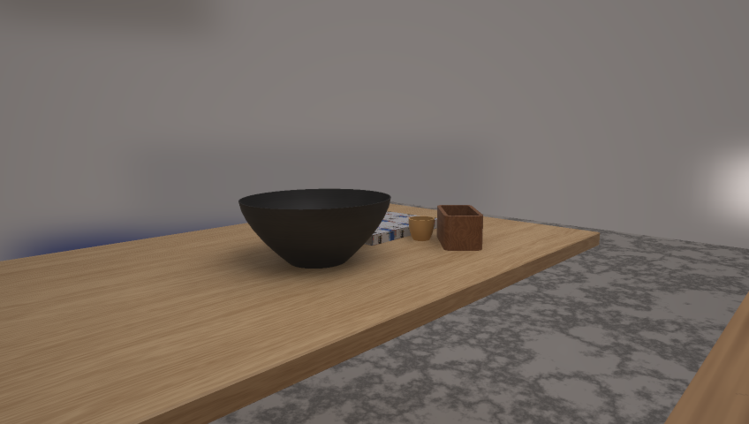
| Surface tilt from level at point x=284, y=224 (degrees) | 66° |
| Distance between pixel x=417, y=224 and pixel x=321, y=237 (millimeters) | 294 millimeters |
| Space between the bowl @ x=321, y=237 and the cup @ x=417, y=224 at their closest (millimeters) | 113 millimeters |
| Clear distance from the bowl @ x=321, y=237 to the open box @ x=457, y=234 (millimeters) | 120 millimeters |
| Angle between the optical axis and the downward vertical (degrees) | 80° |
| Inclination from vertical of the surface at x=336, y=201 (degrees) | 24° |
